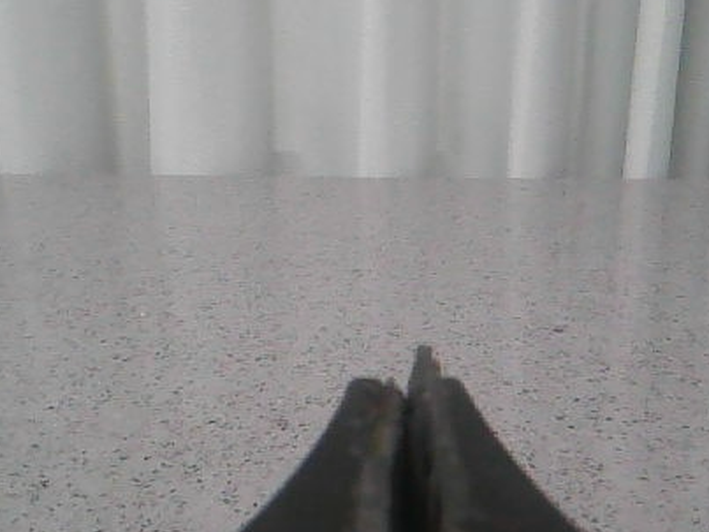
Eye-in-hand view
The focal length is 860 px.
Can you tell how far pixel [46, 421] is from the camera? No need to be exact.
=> roughly 0.35 m
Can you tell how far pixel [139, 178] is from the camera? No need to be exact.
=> roughly 0.76 m
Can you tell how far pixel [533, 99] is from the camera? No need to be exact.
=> roughly 0.73 m
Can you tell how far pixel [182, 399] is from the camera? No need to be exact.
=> roughly 0.37 m
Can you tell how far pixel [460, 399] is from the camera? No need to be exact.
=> roughly 0.11 m
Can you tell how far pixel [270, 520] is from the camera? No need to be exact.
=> roughly 0.08 m
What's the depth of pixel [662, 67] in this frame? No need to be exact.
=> roughly 0.72 m
